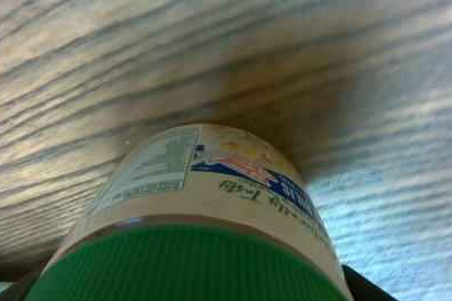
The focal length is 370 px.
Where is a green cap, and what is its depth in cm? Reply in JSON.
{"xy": [163, 289], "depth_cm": 5.3}
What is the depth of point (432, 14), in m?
0.098
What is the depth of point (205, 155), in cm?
9.1
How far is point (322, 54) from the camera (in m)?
0.107
